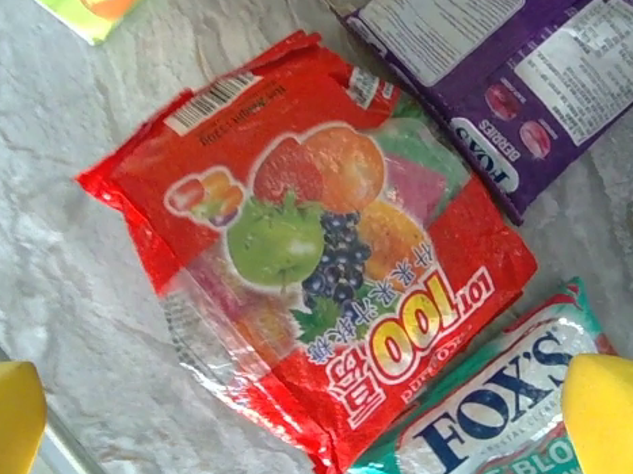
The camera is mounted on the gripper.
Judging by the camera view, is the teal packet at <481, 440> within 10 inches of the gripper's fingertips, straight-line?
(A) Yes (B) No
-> (A) Yes
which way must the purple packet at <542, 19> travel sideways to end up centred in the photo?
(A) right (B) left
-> (B) left
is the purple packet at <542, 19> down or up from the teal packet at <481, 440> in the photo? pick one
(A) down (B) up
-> (B) up
